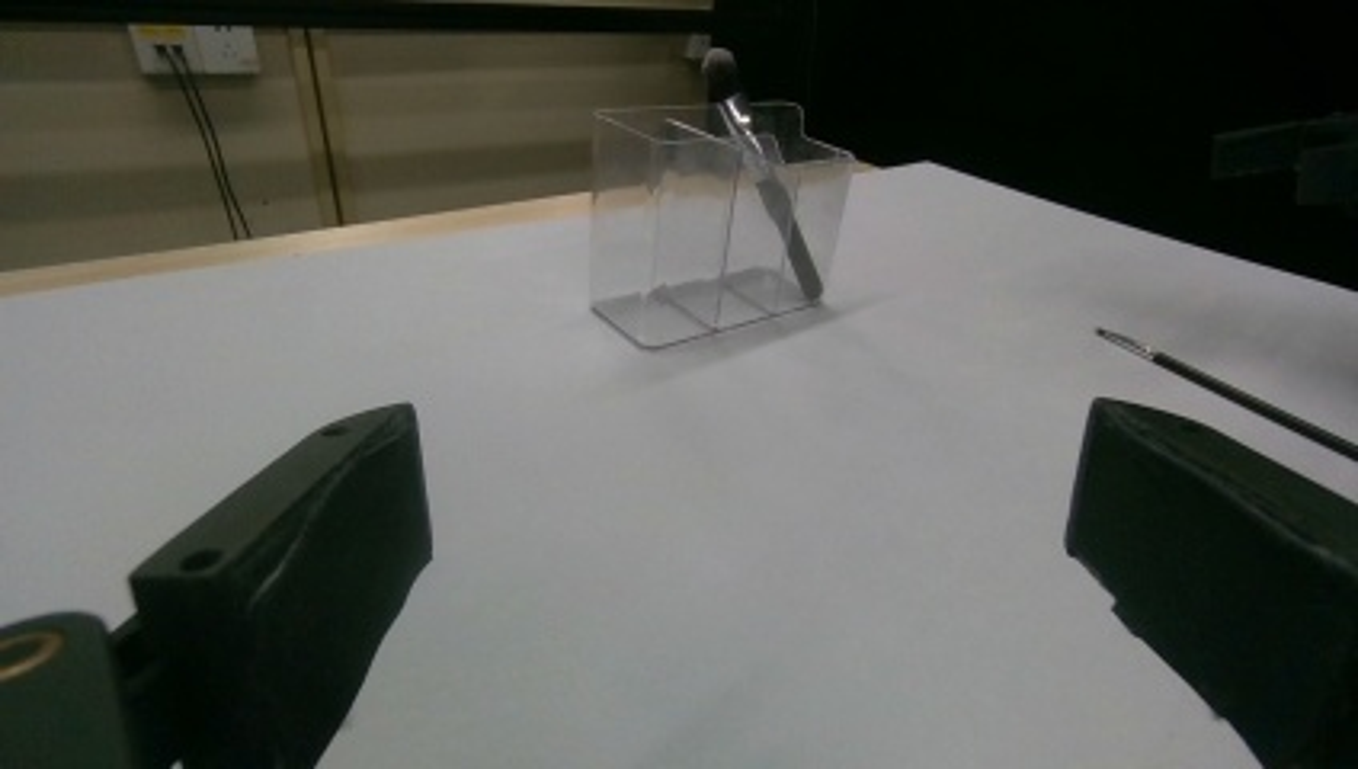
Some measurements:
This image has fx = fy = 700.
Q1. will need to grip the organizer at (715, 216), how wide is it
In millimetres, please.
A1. 131 millimetres

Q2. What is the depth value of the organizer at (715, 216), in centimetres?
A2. 32.1 centimetres

